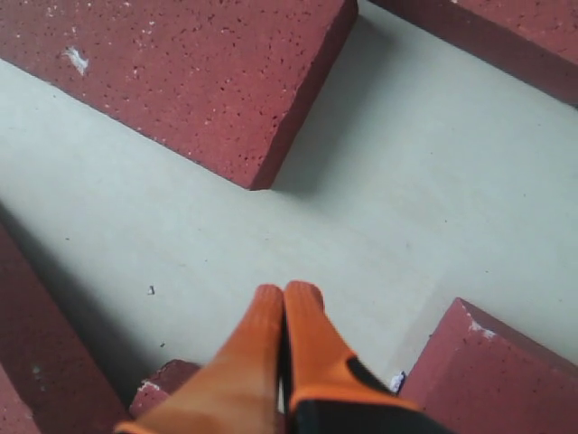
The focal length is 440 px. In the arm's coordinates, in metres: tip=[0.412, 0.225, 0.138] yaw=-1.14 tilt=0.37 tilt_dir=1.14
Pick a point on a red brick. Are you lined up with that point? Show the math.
Red brick: at (525, 36)
Going straight down, the gripper lands at: (345, 233)
Gap right in the image: about 0.081 m
Gap up in the image: about 0.100 m
Image right, in the arm's axes = (cos(yaw), sin(yaw)) = (cos(-1.14), sin(-1.14)) = (0.418, -0.909)
Image up, in the arm's axes = (-sin(yaw), cos(yaw)) = (0.909, 0.418)
Move = gap right * image right + gap up * image up = 0.081 * (0.418, -0.909) + 0.100 * (0.909, 0.418) = (0.125, -0.032) m
New position = tip + move = (0.412, 0.225) + (0.125, -0.032) = (0.537, 0.193) m
Distance to move = sqrt(0.125^2 + (-0.032)^2) = 0.129 m
Lined up (within 0.02 m)? 0.129 >= 0.02, so no
